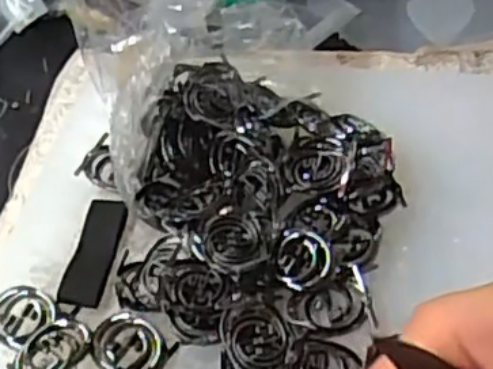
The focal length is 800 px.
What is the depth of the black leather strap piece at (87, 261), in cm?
36.2
